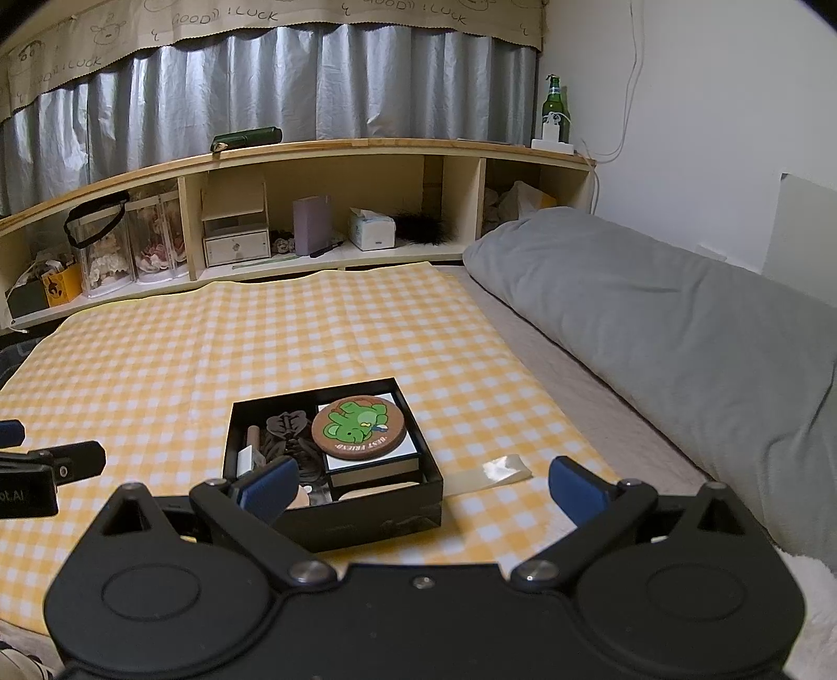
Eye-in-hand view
**Someone sharing the camera's viewpoint is told to glance toward the grey pillow at (722, 355). With 12 o'clock straight ahead, should they glance nearer 9 o'clock or 3 o'clock?**
3 o'clock.

**If you faced the camera, which of your ears, left or right, would be nearer to the grey pillow at (722, 355)?**
Left.

